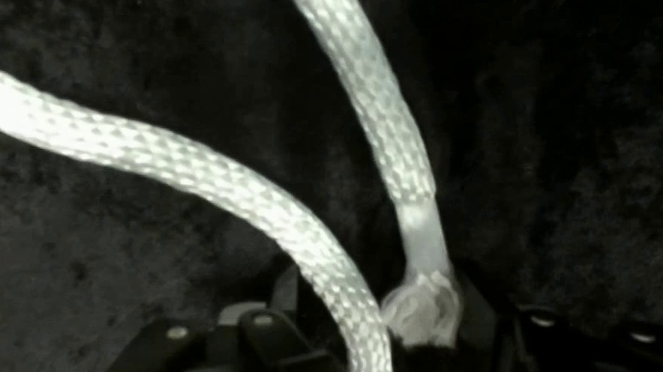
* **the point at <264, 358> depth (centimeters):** 10.9
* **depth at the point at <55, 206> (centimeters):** 15.3
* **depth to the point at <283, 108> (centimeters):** 15.5
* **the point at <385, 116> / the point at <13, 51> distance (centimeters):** 10.1
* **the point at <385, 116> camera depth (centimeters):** 15.0
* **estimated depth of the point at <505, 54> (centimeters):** 15.9
